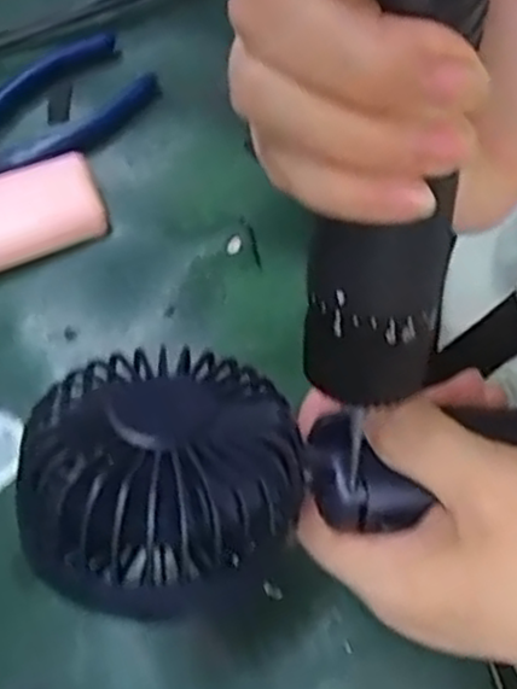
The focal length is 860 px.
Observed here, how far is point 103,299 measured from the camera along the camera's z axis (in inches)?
15.02

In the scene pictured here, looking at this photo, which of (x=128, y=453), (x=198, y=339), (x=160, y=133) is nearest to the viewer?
(x=128, y=453)

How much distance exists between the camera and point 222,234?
0.381 m

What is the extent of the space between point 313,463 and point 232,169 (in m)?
0.171

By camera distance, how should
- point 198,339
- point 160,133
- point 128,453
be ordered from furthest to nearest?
point 160,133, point 198,339, point 128,453

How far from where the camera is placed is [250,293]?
1.232 feet

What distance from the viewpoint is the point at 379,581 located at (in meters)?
0.263

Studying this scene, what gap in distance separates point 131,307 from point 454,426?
0.174 m

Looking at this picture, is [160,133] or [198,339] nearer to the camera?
[198,339]

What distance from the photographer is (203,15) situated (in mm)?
433

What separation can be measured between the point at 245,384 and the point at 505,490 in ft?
0.285

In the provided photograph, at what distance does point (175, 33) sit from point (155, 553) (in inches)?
11.45

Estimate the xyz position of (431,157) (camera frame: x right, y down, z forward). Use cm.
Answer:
(3.6, -4.0, 17.7)

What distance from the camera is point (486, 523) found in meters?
0.245

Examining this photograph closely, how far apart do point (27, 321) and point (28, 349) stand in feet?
0.043

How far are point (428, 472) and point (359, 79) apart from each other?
0.428 ft

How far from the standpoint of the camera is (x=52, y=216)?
0.383 m

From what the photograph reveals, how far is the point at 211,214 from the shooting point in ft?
1.287

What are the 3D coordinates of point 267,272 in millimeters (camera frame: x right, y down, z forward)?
(4, -33, 377)

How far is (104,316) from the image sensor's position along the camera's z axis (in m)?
0.379

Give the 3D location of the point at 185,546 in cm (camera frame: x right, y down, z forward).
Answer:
(-2.1, 5.6, 25.2)

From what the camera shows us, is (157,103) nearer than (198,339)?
No
